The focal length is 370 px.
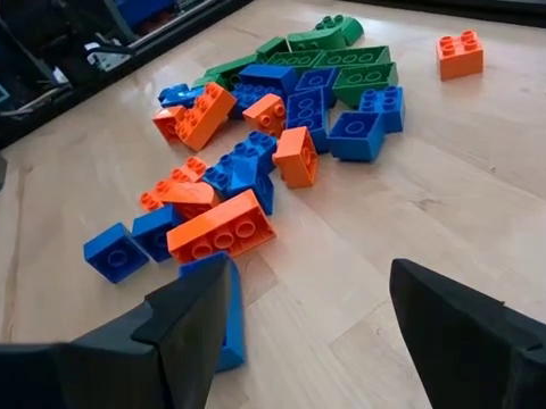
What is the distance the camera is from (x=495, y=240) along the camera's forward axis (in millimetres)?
193

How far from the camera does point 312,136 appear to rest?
286mm

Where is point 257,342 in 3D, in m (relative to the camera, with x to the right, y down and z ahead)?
(-0.008, 0.076, 0.203)

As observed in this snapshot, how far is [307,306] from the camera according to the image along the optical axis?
20.7 centimetres

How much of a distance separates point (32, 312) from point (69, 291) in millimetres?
34

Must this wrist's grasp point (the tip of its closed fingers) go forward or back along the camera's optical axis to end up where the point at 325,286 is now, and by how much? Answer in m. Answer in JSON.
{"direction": "forward", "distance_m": 0.102}

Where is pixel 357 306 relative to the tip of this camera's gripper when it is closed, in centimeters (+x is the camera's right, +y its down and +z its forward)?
(3.3, 3.5, 8.7)

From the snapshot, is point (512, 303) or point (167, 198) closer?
point (512, 303)

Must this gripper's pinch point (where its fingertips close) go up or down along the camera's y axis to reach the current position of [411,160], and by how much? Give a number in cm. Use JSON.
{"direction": "up", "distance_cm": 5.0}

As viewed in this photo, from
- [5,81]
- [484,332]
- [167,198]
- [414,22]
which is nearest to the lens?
[484,332]

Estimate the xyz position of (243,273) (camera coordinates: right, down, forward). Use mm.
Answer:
(-19, 45, 241)

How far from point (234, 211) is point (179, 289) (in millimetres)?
155

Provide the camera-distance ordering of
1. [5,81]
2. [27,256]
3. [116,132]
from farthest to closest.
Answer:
1. [5,81]
2. [116,132]
3. [27,256]

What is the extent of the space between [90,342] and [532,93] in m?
0.308

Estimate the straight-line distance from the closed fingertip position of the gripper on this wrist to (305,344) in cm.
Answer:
9.9

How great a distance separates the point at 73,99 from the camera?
62.6 centimetres

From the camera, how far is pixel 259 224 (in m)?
0.245

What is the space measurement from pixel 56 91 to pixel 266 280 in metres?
0.618

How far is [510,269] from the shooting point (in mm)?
179

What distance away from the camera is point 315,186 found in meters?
0.272

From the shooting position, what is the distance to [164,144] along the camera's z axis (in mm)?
409

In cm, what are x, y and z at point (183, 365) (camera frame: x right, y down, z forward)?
(-1.6, 2.9, 6.6)

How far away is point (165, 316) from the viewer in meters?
0.067

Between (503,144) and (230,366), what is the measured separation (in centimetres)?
21.6

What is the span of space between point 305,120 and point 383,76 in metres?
0.083

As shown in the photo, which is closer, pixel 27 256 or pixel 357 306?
pixel 357 306

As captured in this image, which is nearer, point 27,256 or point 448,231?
point 448,231
